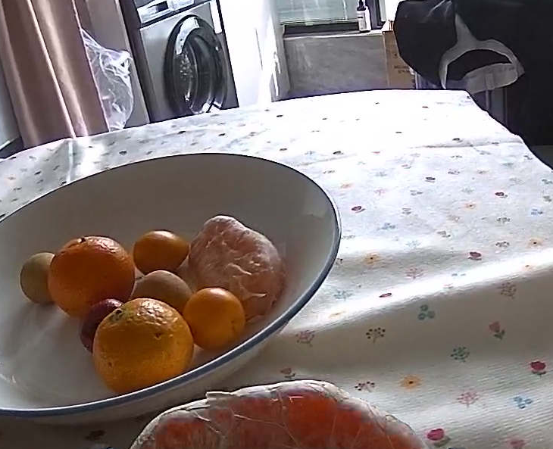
| the washing machine near [185, 48] depth value | 1.889 metres |
| nearer the camera, the point at [388, 54] or the point at [235, 176] | the point at [235, 176] |
| spatial distance the washing machine near [185, 48] to the point at [229, 6] | 0.445 metres |
